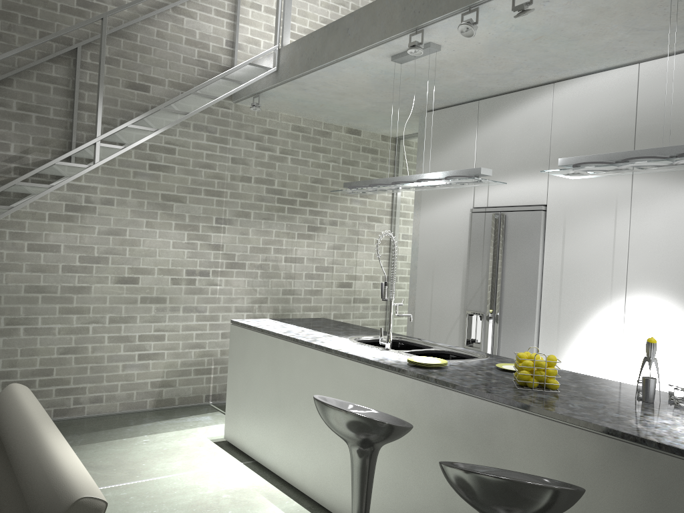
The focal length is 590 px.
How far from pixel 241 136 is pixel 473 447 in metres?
4.20

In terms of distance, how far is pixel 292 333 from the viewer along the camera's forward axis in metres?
4.14

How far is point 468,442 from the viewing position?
268 cm

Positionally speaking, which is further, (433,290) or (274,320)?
(433,290)

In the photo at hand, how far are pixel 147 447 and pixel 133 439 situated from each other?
0.73 feet

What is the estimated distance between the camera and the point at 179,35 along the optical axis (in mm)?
5544

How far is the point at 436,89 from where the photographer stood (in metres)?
5.03

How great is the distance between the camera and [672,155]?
8.70ft

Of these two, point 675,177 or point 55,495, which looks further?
point 675,177

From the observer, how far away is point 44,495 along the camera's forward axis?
2.07 meters

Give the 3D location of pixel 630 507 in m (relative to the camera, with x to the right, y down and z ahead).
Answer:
(1.01, 0.88, 2.07)

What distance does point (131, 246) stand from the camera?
536 cm

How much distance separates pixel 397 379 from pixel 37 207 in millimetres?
3509

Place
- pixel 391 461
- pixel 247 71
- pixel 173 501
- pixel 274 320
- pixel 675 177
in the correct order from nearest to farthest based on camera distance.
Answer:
pixel 391 461
pixel 173 501
pixel 675 177
pixel 274 320
pixel 247 71

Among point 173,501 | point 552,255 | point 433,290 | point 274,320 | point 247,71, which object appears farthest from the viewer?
point 433,290

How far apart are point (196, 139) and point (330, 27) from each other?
187 centimetres

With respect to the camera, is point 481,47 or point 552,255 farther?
point 552,255

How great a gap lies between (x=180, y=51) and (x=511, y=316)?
3842 millimetres

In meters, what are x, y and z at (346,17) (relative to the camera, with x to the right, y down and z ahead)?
(0.03, -1.74, 4.33)

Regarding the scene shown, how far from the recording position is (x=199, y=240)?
573cm

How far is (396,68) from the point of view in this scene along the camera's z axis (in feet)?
14.9

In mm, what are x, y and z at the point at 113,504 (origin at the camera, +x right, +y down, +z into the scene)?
(-1350, 1464, 3495)

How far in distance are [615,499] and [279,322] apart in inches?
120
